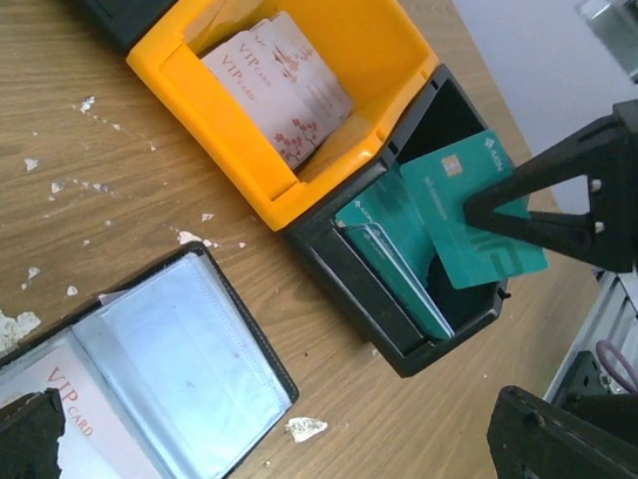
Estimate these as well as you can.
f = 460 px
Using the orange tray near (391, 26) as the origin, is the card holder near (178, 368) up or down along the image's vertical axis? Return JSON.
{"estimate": "down"}
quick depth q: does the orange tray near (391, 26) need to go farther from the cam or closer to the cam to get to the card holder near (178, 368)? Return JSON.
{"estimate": "closer"}
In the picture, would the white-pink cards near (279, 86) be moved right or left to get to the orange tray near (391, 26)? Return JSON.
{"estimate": "right"}
